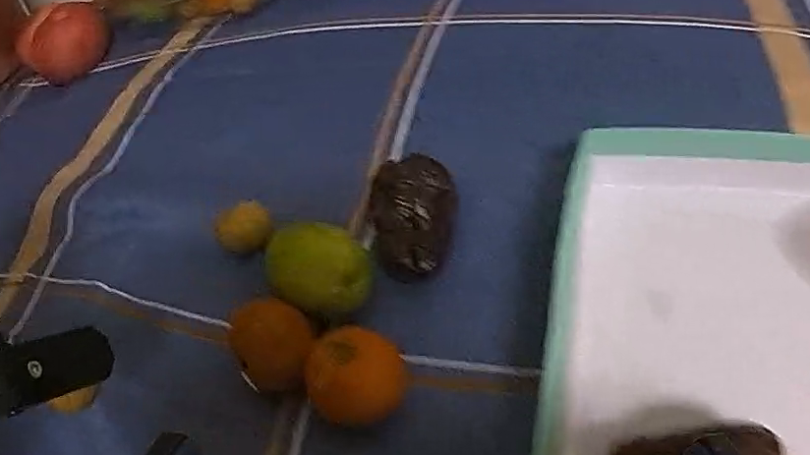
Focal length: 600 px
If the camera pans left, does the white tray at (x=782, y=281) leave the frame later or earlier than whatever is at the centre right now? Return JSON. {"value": "earlier"}
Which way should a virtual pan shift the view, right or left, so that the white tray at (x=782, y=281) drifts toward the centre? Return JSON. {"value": "right"}
